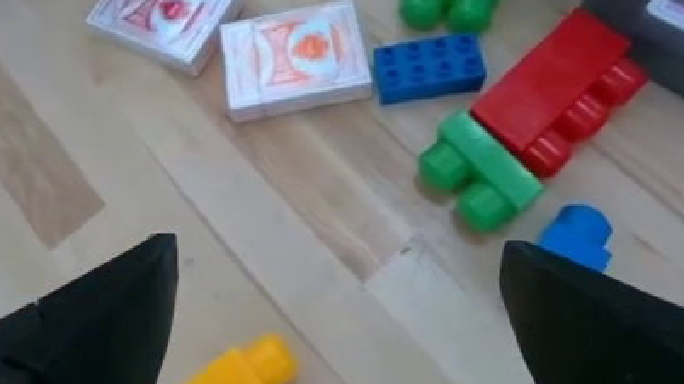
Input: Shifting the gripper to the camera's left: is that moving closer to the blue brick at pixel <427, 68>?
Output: no
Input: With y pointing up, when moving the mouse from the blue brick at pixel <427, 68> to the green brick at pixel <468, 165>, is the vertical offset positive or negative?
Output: negative
